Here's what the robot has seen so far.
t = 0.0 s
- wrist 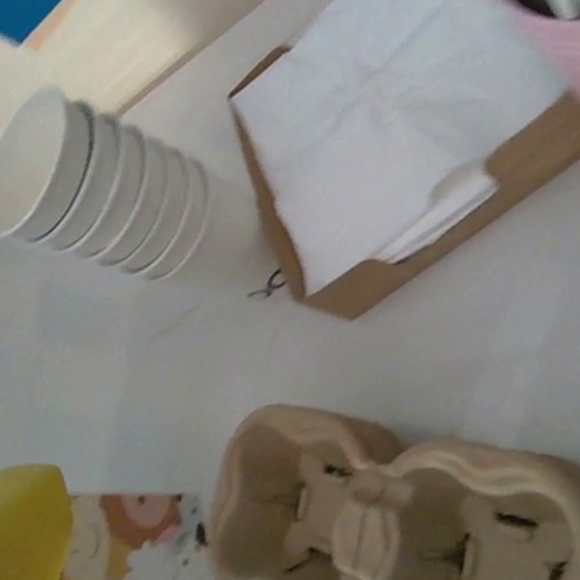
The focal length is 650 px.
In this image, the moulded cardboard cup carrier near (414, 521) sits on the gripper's right.
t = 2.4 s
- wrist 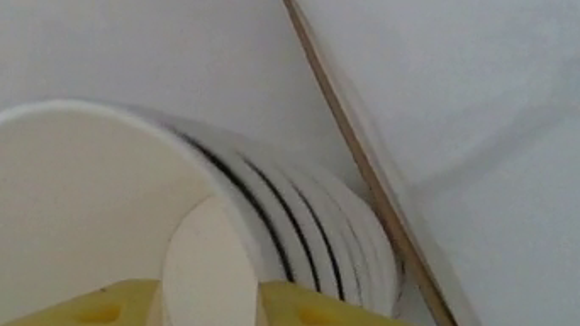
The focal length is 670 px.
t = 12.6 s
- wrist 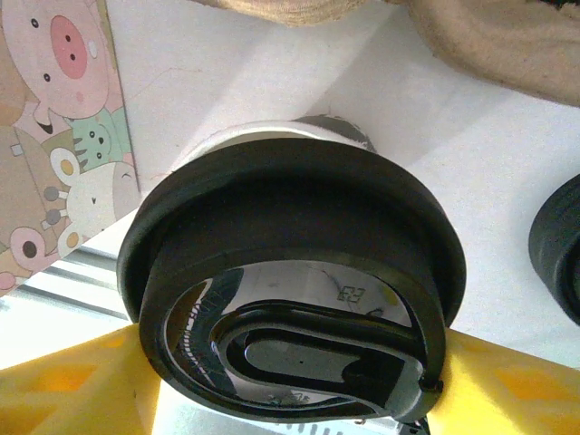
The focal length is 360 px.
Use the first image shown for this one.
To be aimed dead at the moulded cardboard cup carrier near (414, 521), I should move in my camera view down.
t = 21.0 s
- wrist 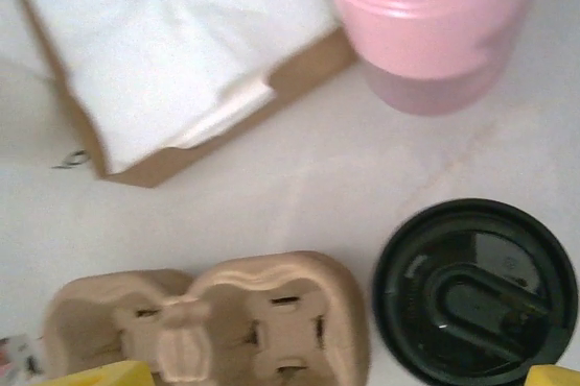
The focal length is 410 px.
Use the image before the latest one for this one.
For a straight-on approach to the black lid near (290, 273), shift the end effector 0.1 centimeters left and 2.9 centimeters up.
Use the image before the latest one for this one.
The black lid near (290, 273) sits 7.4 centimeters from the camera.
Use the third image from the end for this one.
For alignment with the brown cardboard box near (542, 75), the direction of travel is right.
